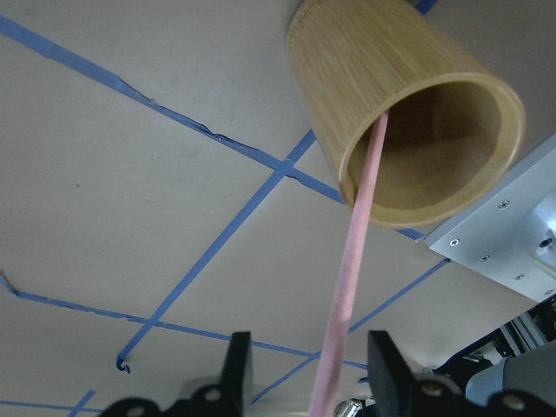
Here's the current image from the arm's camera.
Report the depth value at the point at (414,294).
Approximately 0.498 m
What's the camera's distance to the stick at (352,278)?
Approximately 0.164 m
Say which is more distant from the camera: the point at (271,342) or the point at (514,28).
The point at (271,342)
The point at (493,83) vs the point at (284,325): is the first one farther from the camera? Answer yes or no.
No
Please report the distance between the lens and the point at (57,376).
Approximately 0.490 m
Find the distance between the point at (249,316) and the camera.
Approximately 0.469 m
